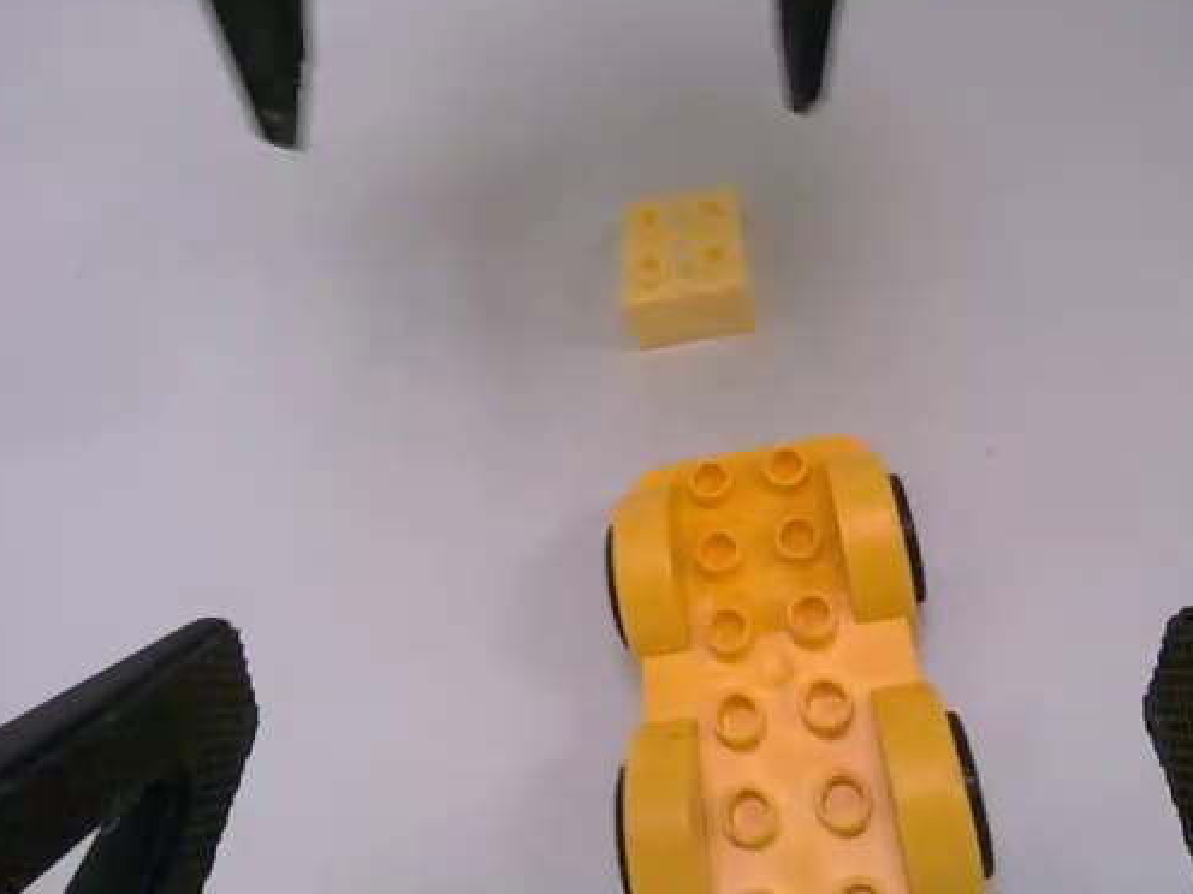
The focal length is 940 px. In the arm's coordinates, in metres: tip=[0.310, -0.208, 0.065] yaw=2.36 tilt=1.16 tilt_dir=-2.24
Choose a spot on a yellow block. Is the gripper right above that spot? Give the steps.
Yellow block: at (826, 767)
Where the gripper would land: (821, 827)
Gap right in the picture ≈ 0.001 m
Gap up in the picture ≈ 0.010 m
Picture right, in the arm's axes = (cos(yaw), sin(yaw)) = (cos(2.36), sin(2.36)) = (-0.710, 0.704)
Picture up, in the arm's axes = (-sin(yaw), cos(yaw)) = (-0.704, -0.710)
Move = gap right × picture right + gap up × picture up = 0.001 × (-0.710, 0.704) + 0.010 × (-0.704, -0.710) = (-0.008, -0.006) m
New position = tip + move = (0.310, -0.208) + (-0.008, -0.006) = (0.302, -0.214) m
Distance to move = √((-0.008)² + (-0.006)²) = 0.010 m
Lined up (within 0.02 m)? 0.010 < 0.02, so yes
